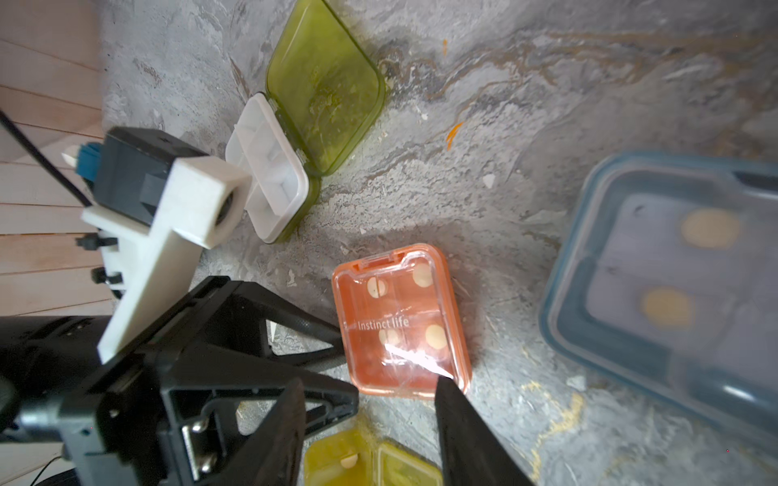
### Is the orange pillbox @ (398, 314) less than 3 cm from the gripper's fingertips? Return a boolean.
false

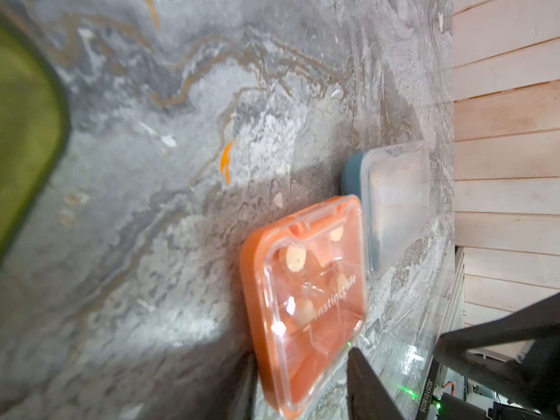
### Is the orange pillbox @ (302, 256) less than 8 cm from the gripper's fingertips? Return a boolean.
true

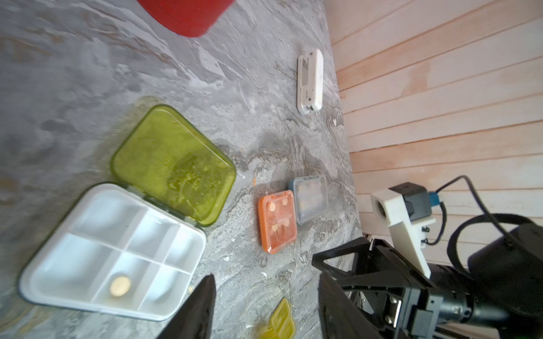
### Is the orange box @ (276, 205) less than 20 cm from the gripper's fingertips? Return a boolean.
true

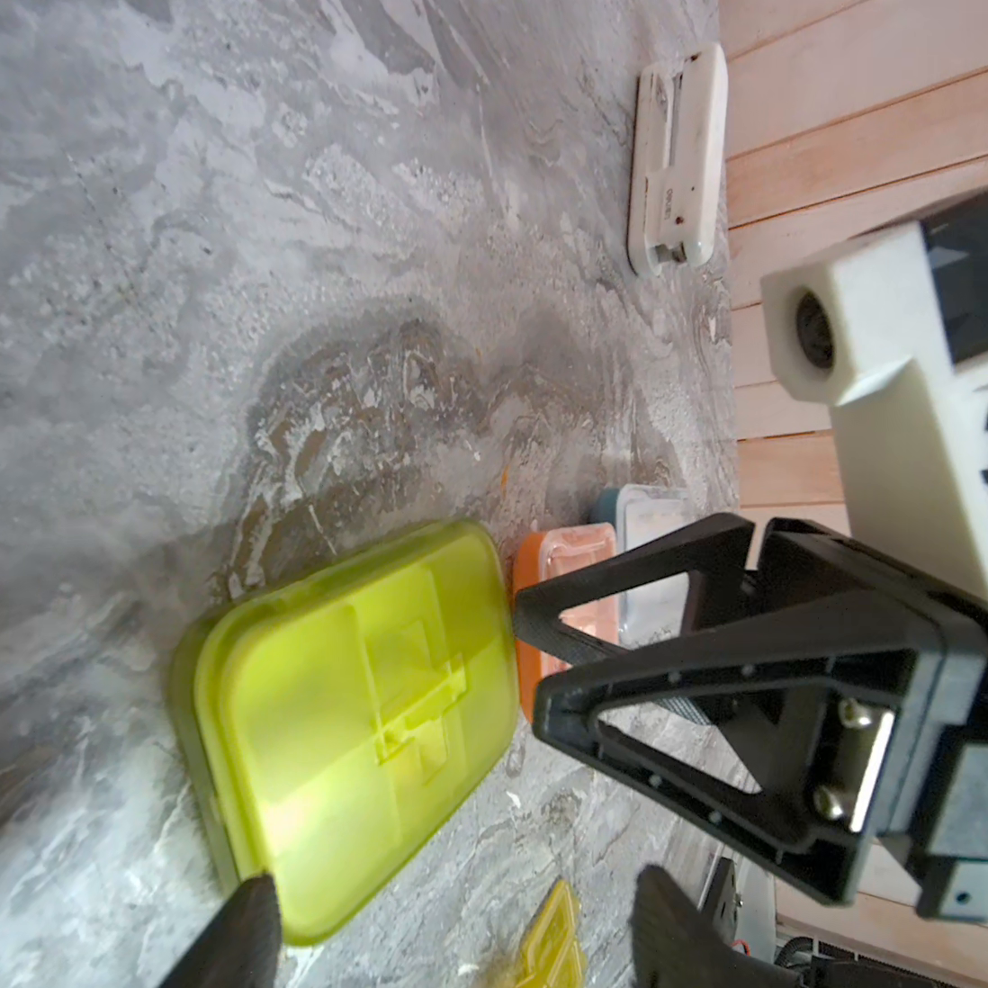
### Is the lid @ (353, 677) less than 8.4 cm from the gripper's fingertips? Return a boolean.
true

